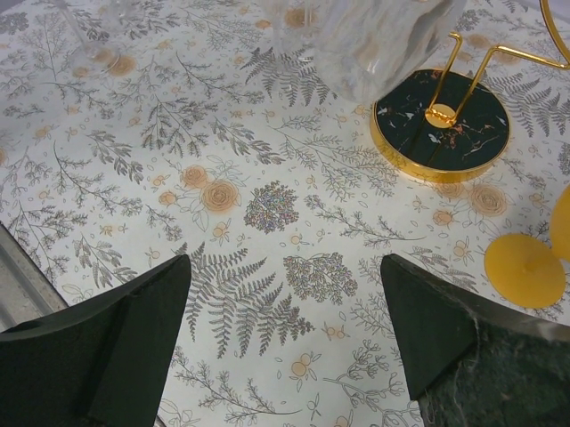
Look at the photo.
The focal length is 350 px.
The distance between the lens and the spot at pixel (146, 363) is 103 mm.
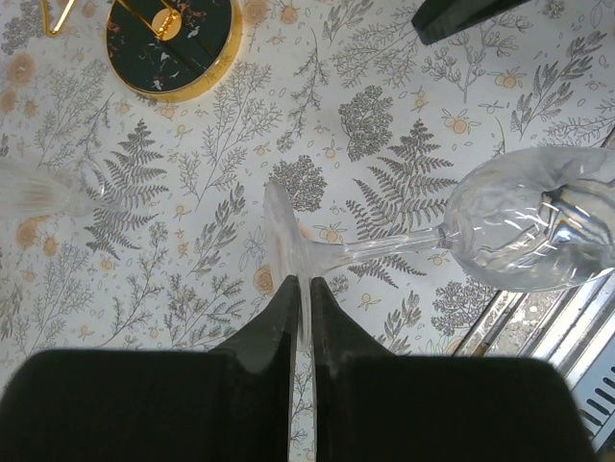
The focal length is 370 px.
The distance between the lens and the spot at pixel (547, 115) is 327 mm.
